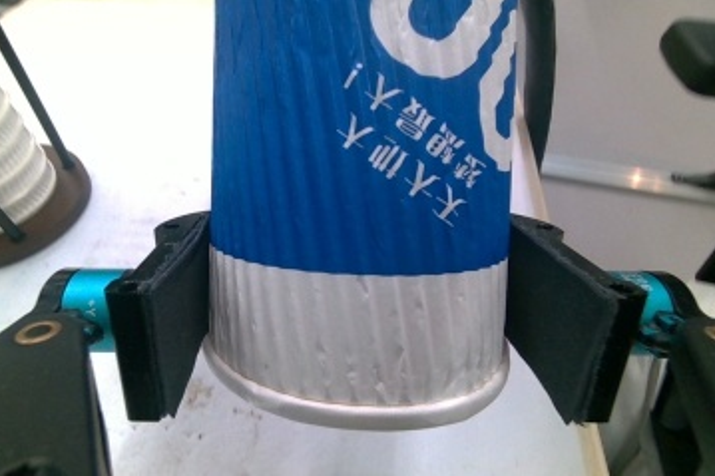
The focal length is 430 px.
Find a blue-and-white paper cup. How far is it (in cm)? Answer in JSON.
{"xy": [363, 90], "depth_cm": 6.6}
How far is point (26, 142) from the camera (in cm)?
25.7
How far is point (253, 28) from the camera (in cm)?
6.9
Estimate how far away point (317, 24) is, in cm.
6.5
